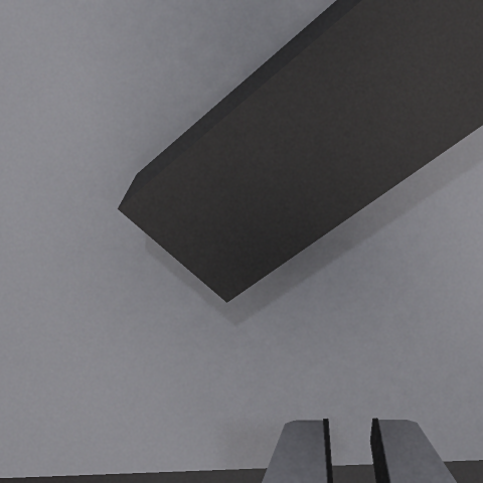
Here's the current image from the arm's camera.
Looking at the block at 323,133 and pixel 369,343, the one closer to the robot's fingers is the block at 323,133.
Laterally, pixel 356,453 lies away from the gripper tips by 2.8cm to the right.
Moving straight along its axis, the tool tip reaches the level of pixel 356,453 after 14.4cm.
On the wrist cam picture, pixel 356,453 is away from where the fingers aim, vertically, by 20.3cm down.
